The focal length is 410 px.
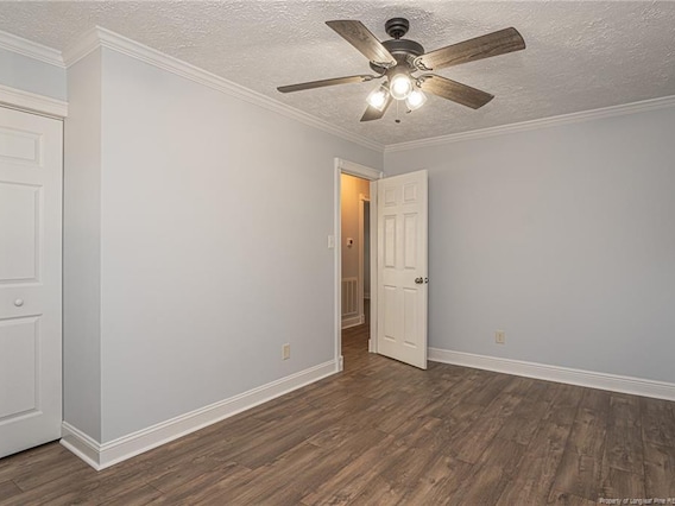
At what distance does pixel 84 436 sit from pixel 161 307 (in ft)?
2.85

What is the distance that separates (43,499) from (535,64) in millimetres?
3825

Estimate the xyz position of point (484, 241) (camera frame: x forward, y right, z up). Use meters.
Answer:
(4.29, 1.56, 0.12)

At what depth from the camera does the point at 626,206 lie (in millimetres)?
3530

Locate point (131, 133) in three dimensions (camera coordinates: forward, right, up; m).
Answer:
(2.52, -1.25, 0.73)

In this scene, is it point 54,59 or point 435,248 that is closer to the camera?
point 54,59

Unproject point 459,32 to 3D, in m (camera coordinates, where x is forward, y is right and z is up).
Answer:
(2.31, 0.70, 1.26)

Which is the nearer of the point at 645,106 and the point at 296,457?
the point at 296,457

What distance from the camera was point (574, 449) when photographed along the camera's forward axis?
8.40 ft

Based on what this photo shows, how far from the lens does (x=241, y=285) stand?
10.5 feet

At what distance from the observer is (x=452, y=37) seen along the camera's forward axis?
237 cm

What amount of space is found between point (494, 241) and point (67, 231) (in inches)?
147

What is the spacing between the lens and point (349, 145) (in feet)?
14.4

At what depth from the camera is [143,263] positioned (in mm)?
2583

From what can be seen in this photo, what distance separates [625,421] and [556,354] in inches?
37.2

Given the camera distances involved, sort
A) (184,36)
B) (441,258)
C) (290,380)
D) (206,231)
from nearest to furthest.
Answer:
(184,36) < (206,231) < (290,380) < (441,258)

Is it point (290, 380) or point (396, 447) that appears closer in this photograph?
point (396, 447)

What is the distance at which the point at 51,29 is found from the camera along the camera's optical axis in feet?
7.67

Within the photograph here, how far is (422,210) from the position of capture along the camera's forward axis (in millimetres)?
4292

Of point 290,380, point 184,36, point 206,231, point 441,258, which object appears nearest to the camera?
point 184,36

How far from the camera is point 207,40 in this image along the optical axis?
246cm

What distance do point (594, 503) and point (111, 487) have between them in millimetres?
2499

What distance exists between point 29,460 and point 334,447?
1824 mm
